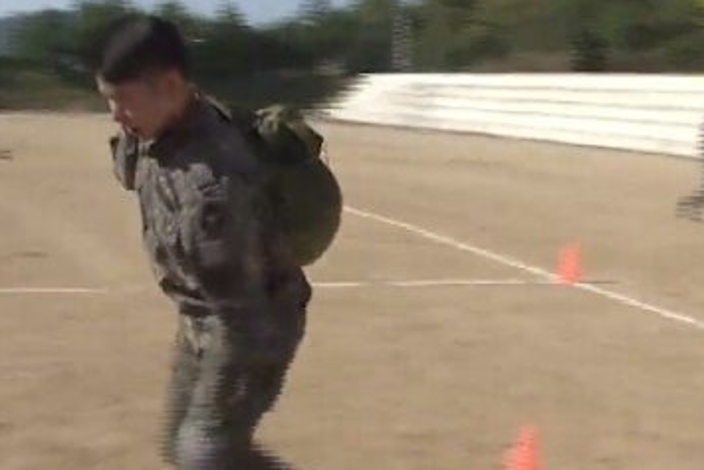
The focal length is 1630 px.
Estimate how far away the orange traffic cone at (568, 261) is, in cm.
1214.8
